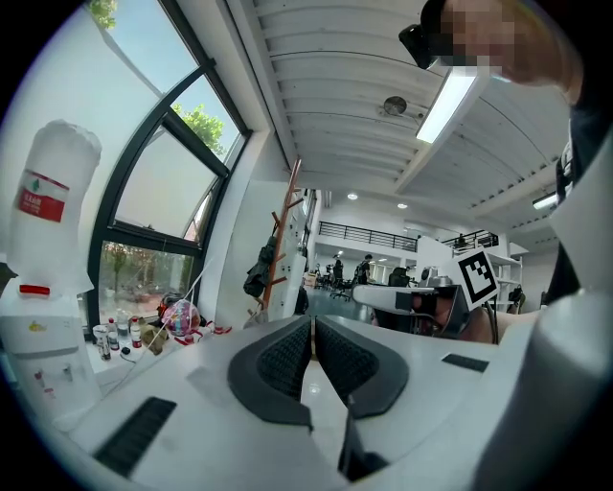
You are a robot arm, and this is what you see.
Input: Which of the surface at 245,169 and the stand seen at 281,230 is the camera farther from?
Output: surface at 245,169
Input: Which of the surface at 232,270 and the surface at 340,181 is the camera farther from?
Output: surface at 340,181
Input: Which of the surface at 419,175 and the surface at 226,215 is the camera farther from?
Output: surface at 419,175
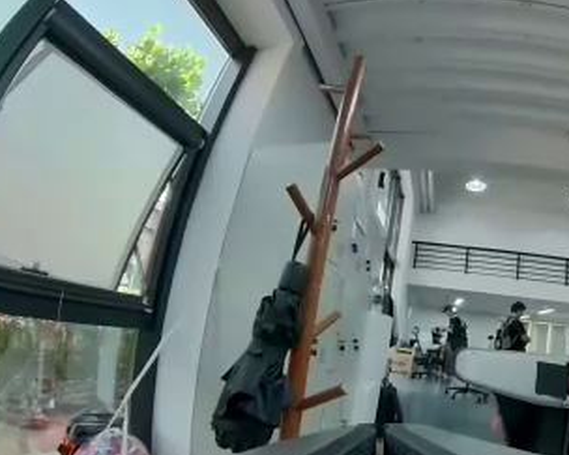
Input: Which of the pole seen at 319,242 and the umbrella seen at 259,362 is the camera farther from?
Output: pole
Input: Which of the surface at 180,203 and the surface at 564,330 is the camera farther from?
Output: surface at 564,330
Input: Which of the surface at 225,70 and the surface at 395,145 is the camera farther from?
Output: surface at 395,145
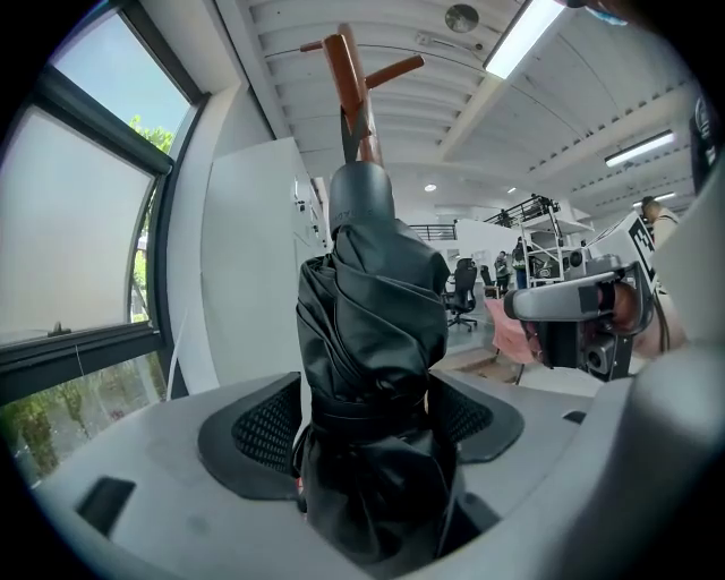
Input: Which of the surface at 486,253 and the surface at 292,291 is the camera farther from?
Output: surface at 486,253
